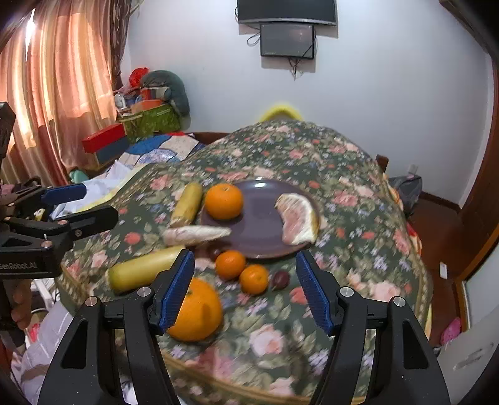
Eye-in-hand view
Input: Horizontally in the image, is the peeled pomelo segment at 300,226 on the left or the right of the big round orange at 224,200?
Output: right
Input: What camera-frame translation would place the dark fruit at 281,279 exactly where the peeled pomelo segment at 300,226 is (left/right, up/down, forward/back)? Report lengths in centimeters. Use signs: + is left and down and forward.
Output: [-3.6, -5.7, 5.3]
Input: Which way, up or down in the image, would the dark fruit at 281,279 have to slide to end up at the big round orange at 224,200?
Output: up
Input: With the gripper camera view in mind, would the big round orange at 224,200 be narrower than 15 cm?
Output: yes
Input: To move the big round orange at 224,200 onto the spot where the dark purple plate at 257,230 is, which way and how far in camera left/right, up/down and forward/back? Report lengths in centimeters. Use signs: + is left and down and forward.
Output: [-5.1, 4.6, 0.3]
